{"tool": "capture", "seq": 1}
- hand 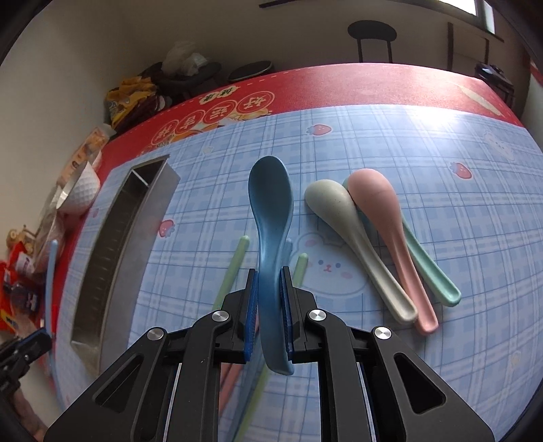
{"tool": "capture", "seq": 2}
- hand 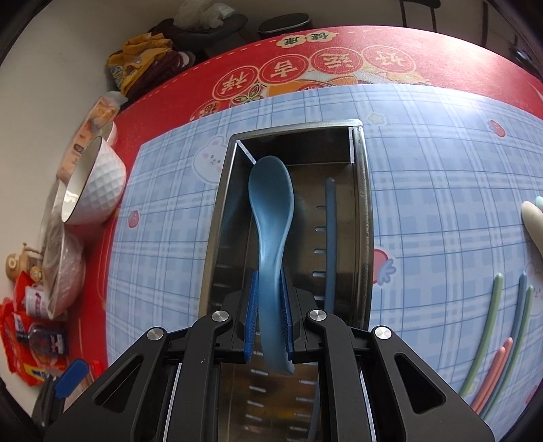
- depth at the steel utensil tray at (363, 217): 9.9 cm
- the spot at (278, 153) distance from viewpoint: 15.5 cm
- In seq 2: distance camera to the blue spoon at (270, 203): 14.1 cm
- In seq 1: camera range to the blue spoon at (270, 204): 13.4 cm
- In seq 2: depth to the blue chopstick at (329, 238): 13.8 cm
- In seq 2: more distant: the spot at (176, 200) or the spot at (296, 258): the spot at (176, 200)
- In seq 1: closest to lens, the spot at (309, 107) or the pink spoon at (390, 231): the pink spoon at (390, 231)
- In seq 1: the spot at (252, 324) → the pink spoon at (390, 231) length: 11.8 cm
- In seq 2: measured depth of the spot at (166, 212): 20.9 cm
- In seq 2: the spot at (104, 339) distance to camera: 20.2 cm
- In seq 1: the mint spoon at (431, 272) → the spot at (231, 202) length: 19.7 cm
